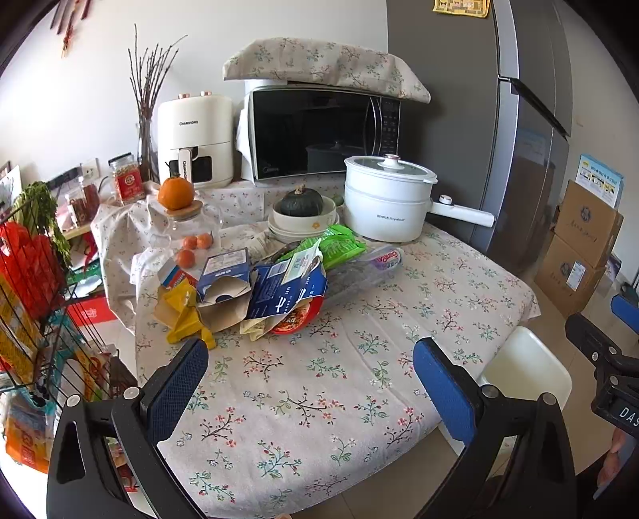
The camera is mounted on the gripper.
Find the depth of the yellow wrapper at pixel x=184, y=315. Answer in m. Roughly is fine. 0.32m
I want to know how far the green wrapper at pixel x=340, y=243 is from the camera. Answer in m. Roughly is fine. 0.37m
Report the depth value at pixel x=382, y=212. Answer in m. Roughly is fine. 0.52m
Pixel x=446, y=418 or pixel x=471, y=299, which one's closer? pixel x=446, y=418
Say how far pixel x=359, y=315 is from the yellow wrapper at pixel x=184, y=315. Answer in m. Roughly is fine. 0.27m
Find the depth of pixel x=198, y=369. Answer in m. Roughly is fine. 0.10m
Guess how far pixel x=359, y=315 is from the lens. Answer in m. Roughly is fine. 0.39m
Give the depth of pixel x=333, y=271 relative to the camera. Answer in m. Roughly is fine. 0.39m
